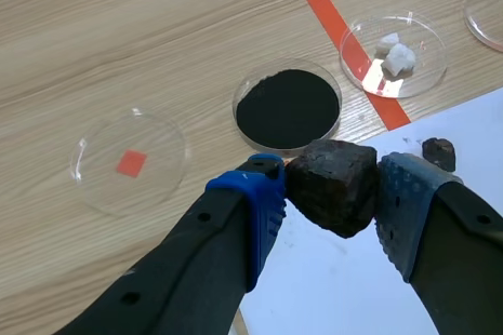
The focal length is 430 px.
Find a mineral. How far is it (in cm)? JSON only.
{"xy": [334, 182], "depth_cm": 14.0}
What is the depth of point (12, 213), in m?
0.325
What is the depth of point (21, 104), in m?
0.370
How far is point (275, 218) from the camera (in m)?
0.144
